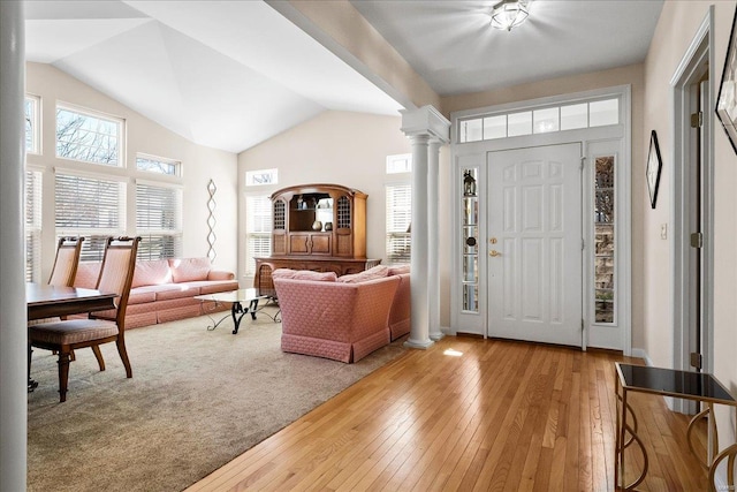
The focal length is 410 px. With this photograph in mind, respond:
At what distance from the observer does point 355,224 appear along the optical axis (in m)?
6.36

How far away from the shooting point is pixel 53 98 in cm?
526

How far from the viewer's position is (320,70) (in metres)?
4.94

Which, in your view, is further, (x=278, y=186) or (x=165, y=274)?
(x=278, y=186)

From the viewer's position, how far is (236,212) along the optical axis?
7.95m

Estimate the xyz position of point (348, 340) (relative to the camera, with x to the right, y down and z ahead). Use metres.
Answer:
(-0.18, 0.86, 3.70)

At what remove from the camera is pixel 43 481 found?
6.08 feet

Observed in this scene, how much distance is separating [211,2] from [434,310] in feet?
12.2

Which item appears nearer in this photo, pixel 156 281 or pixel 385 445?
pixel 385 445

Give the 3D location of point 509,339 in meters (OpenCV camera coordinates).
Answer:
(1.55, 1.03, 4.50)

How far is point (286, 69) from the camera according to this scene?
5055mm

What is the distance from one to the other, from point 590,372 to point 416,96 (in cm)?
302

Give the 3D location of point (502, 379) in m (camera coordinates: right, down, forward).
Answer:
(1.07, 1.07, 3.26)

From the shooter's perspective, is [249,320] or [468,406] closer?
[468,406]

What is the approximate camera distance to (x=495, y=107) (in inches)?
178

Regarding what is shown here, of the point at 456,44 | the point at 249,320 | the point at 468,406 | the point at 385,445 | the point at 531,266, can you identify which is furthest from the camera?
the point at 249,320

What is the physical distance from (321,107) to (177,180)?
2698 millimetres

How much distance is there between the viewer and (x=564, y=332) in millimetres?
4207

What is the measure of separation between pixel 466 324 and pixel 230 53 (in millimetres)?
4164

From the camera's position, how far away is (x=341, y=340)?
3730mm

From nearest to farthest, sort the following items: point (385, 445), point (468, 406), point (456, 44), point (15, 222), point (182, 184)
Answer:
point (15, 222), point (385, 445), point (468, 406), point (456, 44), point (182, 184)

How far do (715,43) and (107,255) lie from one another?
426 cm

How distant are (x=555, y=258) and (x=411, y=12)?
2736mm
